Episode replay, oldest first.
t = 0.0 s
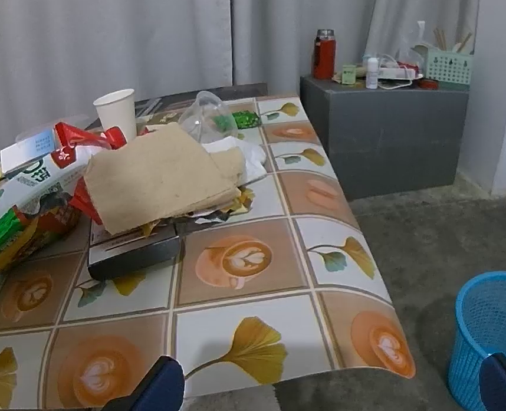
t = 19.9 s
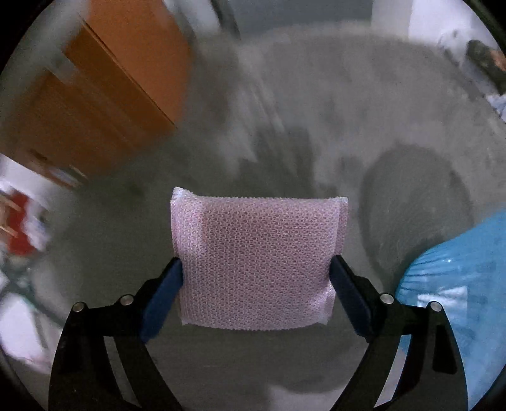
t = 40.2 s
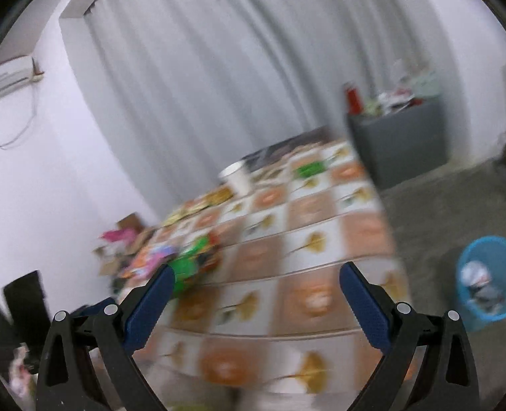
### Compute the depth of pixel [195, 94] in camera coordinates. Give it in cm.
That's 117 cm.

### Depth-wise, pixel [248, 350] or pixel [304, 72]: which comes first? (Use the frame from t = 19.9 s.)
pixel [248, 350]

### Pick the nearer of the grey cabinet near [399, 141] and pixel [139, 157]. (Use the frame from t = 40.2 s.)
It looks like the grey cabinet near [399, 141] is nearer.

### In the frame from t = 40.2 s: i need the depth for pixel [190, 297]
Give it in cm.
Around 34 cm.

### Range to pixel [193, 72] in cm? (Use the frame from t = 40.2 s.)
109 cm, roughly.

